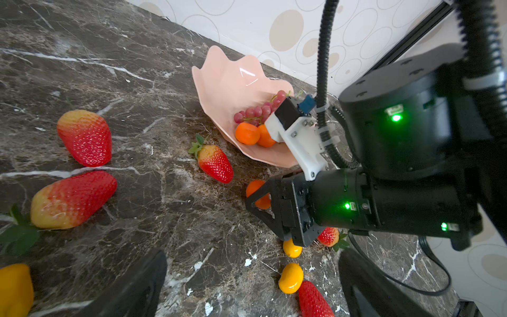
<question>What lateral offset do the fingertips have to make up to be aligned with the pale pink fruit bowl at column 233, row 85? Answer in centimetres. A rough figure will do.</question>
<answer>Left: 3 cm</answer>
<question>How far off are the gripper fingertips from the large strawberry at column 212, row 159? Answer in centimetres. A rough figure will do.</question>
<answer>16 cm</answer>
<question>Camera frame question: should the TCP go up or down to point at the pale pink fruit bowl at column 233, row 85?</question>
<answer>Up</answer>
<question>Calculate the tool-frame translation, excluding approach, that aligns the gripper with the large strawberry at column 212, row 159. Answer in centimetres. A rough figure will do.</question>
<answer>Left: 5 cm, then down: 2 cm</answer>
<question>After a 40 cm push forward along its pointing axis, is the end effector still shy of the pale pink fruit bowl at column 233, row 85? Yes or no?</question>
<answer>No</answer>
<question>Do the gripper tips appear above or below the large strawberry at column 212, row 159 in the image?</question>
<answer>Below</answer>
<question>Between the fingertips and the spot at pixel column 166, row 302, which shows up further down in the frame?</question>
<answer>The spot at pixel column 166, row 302</answer>
